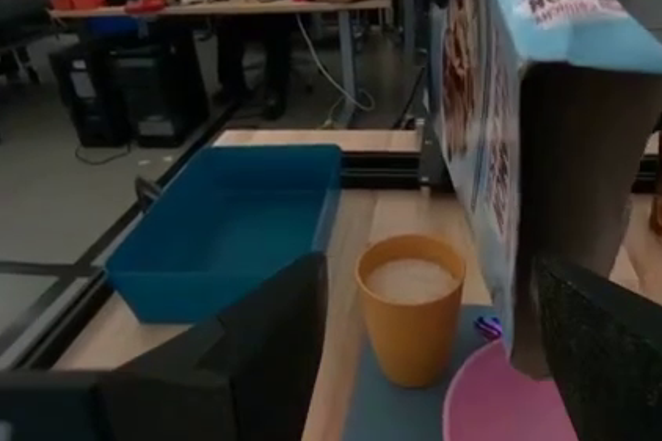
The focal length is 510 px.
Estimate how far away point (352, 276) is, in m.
0.526
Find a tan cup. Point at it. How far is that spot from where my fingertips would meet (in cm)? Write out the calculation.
Where the fingertips would meet: pixel (439, 280), depth ≈ 11.0 cm
Tan cup: pixel (410, 306), depth ≈ 33.7 cm
Forward = object depth - fingertip depth = 33.7 - 11.0 = 22.7 cm
Right of the fingertips ≈ 0.2 cm
Down from the fingertips ≈ 5.7 cm
Total distance = sqrt(forward^2 + right^2 + down^2) = sqrt(22.7^2 + 0.2^2 + 5.7^2) = 23.4 cm
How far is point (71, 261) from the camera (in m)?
2.040
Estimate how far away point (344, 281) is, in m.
0.520
